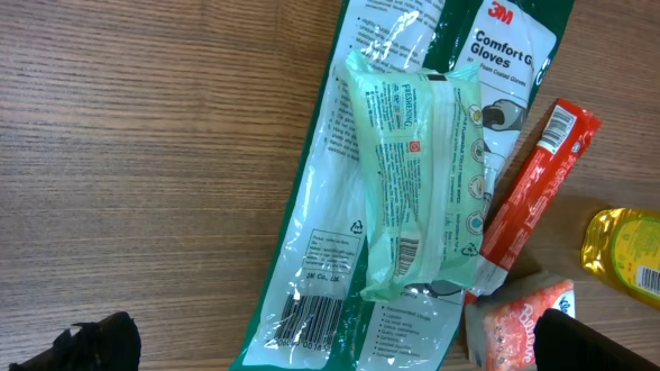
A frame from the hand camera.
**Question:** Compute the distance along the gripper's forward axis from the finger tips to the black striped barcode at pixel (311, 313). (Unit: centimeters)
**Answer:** 8.8 centimeters.

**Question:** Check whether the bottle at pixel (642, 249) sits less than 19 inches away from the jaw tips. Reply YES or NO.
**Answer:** YES.

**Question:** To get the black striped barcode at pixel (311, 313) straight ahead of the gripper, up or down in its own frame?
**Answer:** Down.

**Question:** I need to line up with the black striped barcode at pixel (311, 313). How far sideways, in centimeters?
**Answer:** 1.9 centimeters left.

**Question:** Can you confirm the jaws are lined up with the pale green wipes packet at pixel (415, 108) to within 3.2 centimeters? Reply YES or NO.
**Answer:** NO.

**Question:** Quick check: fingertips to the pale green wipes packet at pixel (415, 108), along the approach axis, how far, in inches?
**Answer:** 4.3 inches.

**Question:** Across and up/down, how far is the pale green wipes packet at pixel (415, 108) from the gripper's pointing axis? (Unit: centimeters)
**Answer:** 3.5 centimeters right, 3.5 centimeters up.

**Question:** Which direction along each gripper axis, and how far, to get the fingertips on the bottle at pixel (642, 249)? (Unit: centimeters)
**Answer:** 19.0 centimeters right, 5.6 centimeters down, 12.4 centimeters forward.

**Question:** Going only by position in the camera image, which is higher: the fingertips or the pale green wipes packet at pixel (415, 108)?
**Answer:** The pale green wipes packet at pixel (415, 108).

